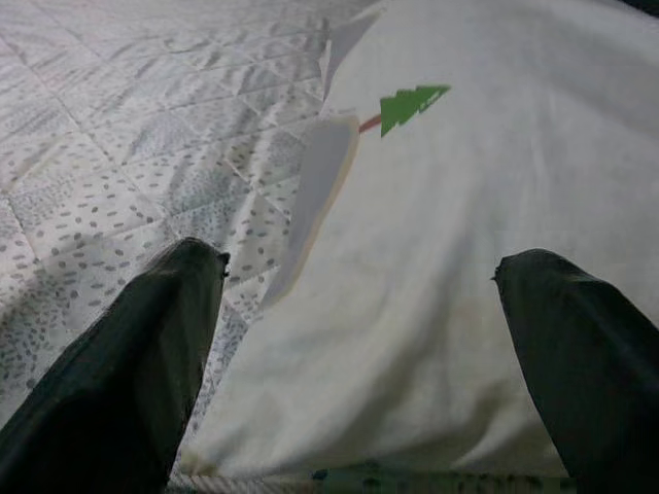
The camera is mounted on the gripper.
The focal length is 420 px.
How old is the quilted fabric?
Can't tell from the photo.

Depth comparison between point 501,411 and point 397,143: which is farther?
Point 397,143, I'd say.

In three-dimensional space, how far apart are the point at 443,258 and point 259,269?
I get 0.192 m.

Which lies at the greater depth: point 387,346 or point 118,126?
Point 118,126 is more distant.

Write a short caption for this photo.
Two dark gripper fingers reach over a pale printed cloth lying on a quilted, speckled cover.

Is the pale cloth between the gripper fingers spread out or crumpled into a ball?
It is spread out, with some soft wrinkles.

